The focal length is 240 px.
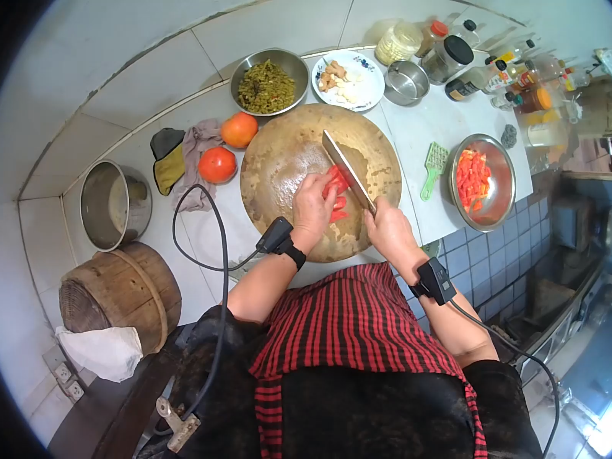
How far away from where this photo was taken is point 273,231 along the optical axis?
400 mm

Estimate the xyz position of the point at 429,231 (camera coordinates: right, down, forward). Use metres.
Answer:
(0.343, 0.005, 0.595)

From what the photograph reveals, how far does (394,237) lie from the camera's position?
14.43 inches

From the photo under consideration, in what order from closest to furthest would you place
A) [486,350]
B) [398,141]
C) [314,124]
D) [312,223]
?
[486,350]
[312,223]
[314,124]
[398,141]

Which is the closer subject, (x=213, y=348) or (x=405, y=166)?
(x=213, y=348)

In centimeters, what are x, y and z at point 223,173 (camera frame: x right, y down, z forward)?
(-19.4, -12.9, 51.8)

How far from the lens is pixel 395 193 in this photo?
1.718 feet

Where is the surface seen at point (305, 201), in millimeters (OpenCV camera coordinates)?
(-2, -52, 442)

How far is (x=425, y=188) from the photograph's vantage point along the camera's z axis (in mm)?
577

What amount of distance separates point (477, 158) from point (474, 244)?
1198mm

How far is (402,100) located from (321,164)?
0.939ft

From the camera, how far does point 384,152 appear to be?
50.7 cm

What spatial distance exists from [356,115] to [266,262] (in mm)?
382

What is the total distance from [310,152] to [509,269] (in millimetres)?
2119

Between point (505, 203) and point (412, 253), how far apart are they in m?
0.524

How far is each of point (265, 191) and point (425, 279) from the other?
0.376 metres

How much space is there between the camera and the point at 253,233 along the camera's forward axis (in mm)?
588

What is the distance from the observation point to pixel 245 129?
47.2cm

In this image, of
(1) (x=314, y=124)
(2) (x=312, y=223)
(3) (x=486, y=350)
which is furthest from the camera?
(1) (x=314, y=124)

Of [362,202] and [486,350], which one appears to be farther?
[362,202]

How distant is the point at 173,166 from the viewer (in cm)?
53.4

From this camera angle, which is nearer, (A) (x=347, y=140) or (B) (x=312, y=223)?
(B) (x=312, y=223)

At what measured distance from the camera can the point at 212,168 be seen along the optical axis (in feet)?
1.638
